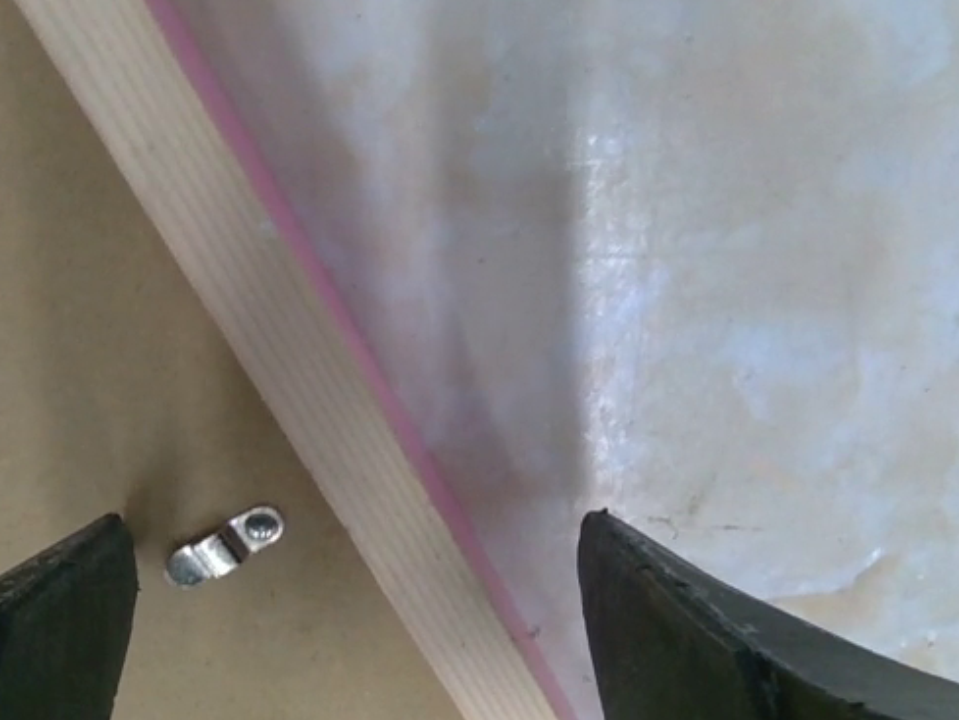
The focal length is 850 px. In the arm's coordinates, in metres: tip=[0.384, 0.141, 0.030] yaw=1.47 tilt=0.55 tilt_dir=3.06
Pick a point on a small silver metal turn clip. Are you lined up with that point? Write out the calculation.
Small silver metal turn clip: at (224, 546)
Spot straight below the gripper: (356, 528)
Error right in the image ≈ -0.025 m
Error up in the image ≈ -0.008 m
Image right, in the arm's axes = (cos(yaw), sin(yaw)) = (cos(1.47), sin(1.47)) = (0.101, 0.995)
Image up, in the arm's axes = (-sin(yaw), cos(yaw)) = (-0.995, 0.101)
Move = error right × image right + error up × image up = -0.025 × (0.101, 0.995) + (-0.008) × (-0.995, 0.101) = (0.005, -0.026) m
Goal = tip + move = (0.384, 0.141) + (0.005, -0.026) = (0.389, 0.115) m
Distance to move = √(0.005² + (-0.026)²) = 0.026 m
Lined up (within 0.02 m)? 0.026 ≥ 0.02, so no
